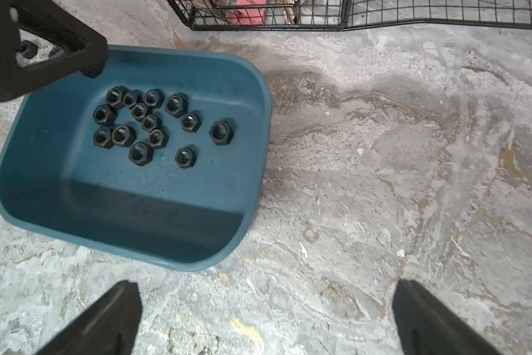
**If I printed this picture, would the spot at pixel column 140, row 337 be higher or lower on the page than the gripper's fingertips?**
lower

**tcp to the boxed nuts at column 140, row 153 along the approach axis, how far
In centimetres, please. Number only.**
19.7

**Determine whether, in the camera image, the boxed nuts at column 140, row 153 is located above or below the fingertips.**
above

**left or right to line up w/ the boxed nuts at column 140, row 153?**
left

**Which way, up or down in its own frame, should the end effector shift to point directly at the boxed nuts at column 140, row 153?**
down

